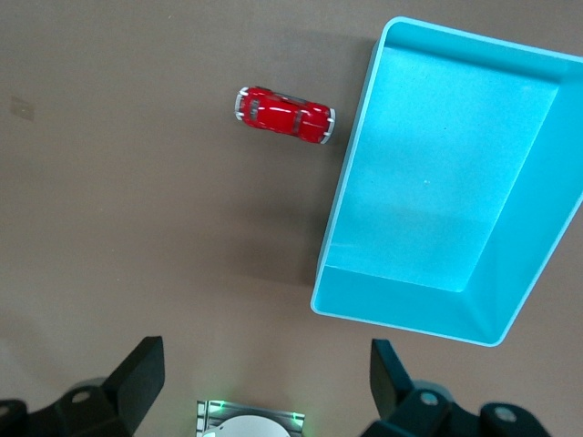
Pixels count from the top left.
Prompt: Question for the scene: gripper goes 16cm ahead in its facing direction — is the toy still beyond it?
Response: Yes.

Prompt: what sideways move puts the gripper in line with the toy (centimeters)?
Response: Centering the tool tip on the toy calls for a sideways translation of 0.4cm right.

